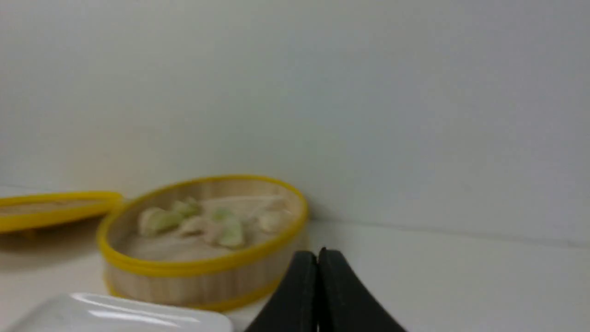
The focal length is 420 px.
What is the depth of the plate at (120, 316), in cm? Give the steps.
True size: about 20.2 cm
Edges: (28, 312), (213, 312)
Size in the image = 213 - 28 = 185 px
Depth = focal length * true size / size in the image = 420 * 20.2 / 185 = 45.9 cm
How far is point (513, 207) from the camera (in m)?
0.578
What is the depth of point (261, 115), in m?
0.642
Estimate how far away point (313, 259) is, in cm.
10.8
